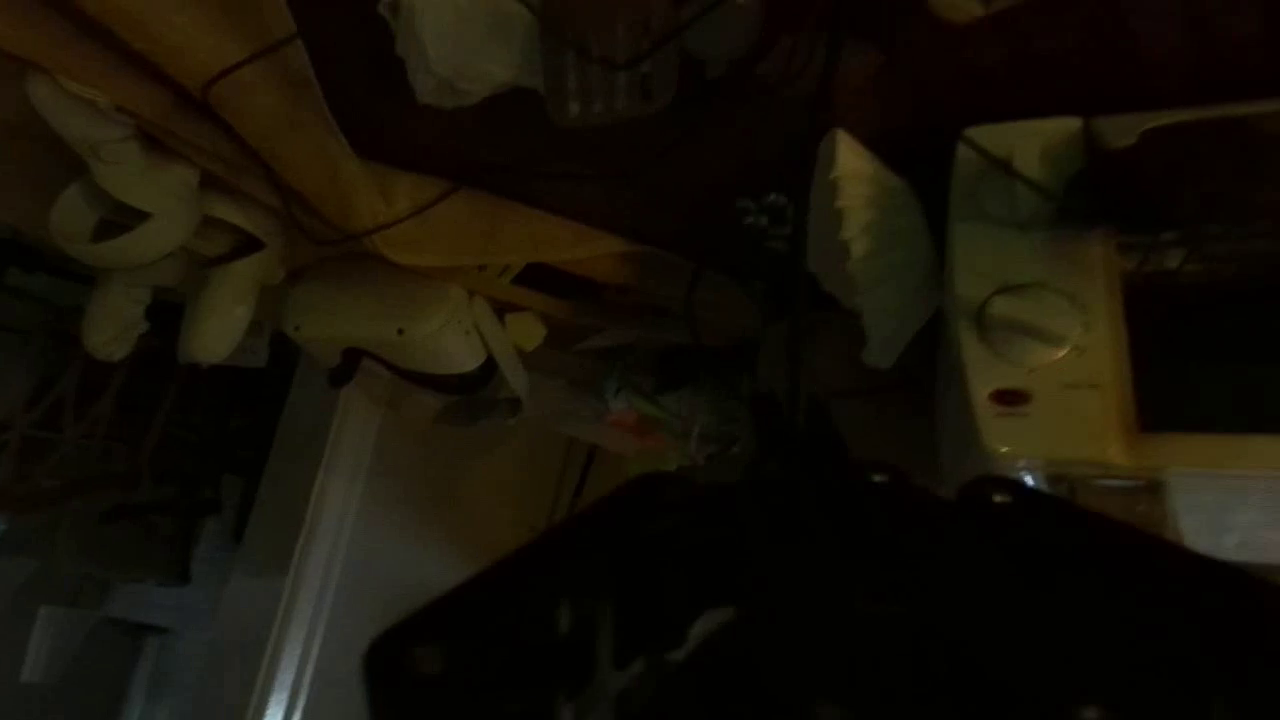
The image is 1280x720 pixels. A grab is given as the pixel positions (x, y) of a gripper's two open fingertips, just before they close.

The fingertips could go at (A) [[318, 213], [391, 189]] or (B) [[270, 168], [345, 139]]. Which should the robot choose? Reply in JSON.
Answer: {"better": "A", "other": "slips"}

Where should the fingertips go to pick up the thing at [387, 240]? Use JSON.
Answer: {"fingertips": [[310, 211], [413, 199]]}

